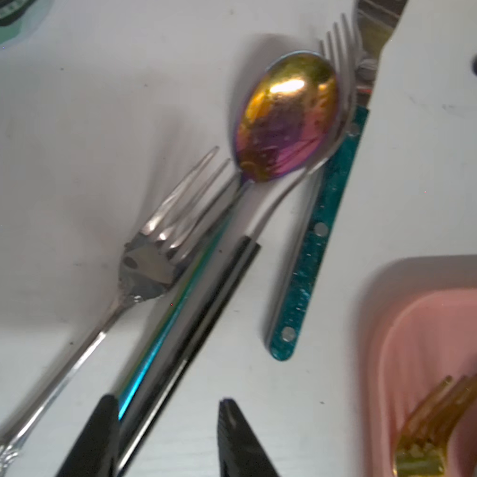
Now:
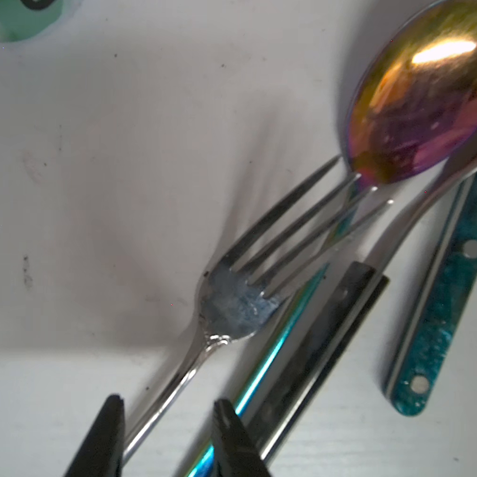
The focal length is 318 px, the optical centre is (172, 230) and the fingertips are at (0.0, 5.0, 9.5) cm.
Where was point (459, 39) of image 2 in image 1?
[299, 80]
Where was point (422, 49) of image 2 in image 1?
[276, 84]
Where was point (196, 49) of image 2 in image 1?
[125, 71]
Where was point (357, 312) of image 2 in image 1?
[237, 271]
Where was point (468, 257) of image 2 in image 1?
[319, 236]
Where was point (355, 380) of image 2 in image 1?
[243, 334]
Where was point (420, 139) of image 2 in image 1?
[279, 145]
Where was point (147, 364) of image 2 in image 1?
[72, 321]
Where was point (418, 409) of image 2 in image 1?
[288, 354]
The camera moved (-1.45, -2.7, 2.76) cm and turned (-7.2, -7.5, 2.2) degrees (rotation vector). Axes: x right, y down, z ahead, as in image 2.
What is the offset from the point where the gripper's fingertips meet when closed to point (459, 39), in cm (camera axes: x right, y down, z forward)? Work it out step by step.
In image 1: (299, 80)
Lens distortion: small
With the camera's turn undone = (299, 80) rotated by (7.2, 7.5, -2.2) degrees = (355, 9)
Parallax in x = 355 - 459 = -104 px
Pixels from centre = 355 - 172 = 183 px
Depth = (focal length * move right - pixels from centre * move ahead) / parallax = (318 * (-1.45) - 183 * 2.76) / (-104) = (-461.1 - 505.08) / (-104) = -966.18 / (-104) = 9.3 cm
Right of the camera ~ 8.4 cm
Down from the camera ~ -5.2 cm
Offset = (right, down, depth) - fingertips = (8.4, -5.2, 9.3) - (0.0, 5.0, 9.5) = (8.4, -10.2, -0.2) cm
Between the fingers? no
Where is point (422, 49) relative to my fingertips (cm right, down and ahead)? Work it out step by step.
In image 1: (276, 84)
Lens distortion: small
With the camera's turn undone = (276, 84) rotated by (7.2, 7.5, -2.2) degrees = (327, 17)
Parallax in x = 327 - 422 = -95 px
Pixels from centre = 327 - 172 = 155 px
Depth = (focal length * move right - pixels from centre * move ahead) / parallax = (318 * (-1.45) - 155 * 2.76) / (-95) = (-461.1 - 427.8) / (-95) = -888.9 / (-95) = 9.4 cm
Right of the camera ~ 7.4 cm
Down from the camera ~ -5.0 cm
Offset = (right, down, depth) - fingertips = (7.4, -5.0, 9.4) - (0.0, 5.0, 9.5) = (7.4, -10.0, -0.1) cm
Between the fingers? no
